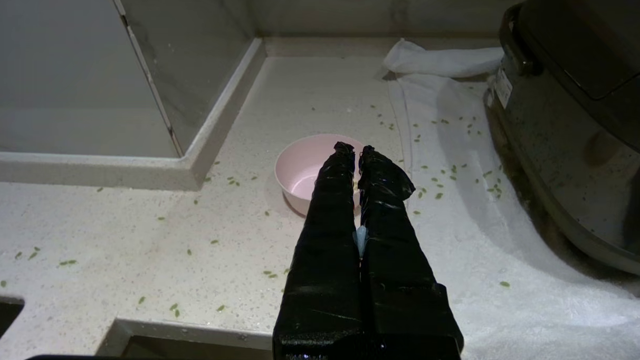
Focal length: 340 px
[request] Ranking the spot at pixel (x=284, y=14) and the spot at pixel (x=584, y=72) by distance from the camera, which comes out farther?
[reply] the spot at pixel (x=284, y=14)
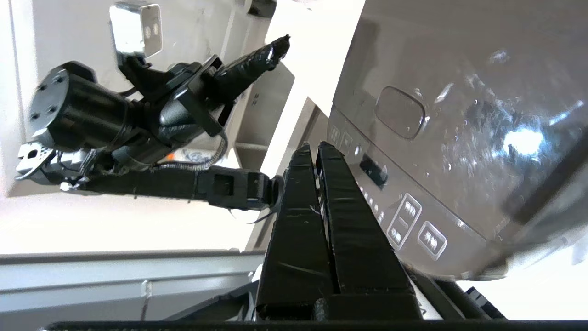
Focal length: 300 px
[request] Ranking the spot at pixel (x=348, y=83) and the spot at pixel (x=572, y=151) by distance from the camera, which comes out farther?
[reply] the spot at pixel (x=348, y=83)
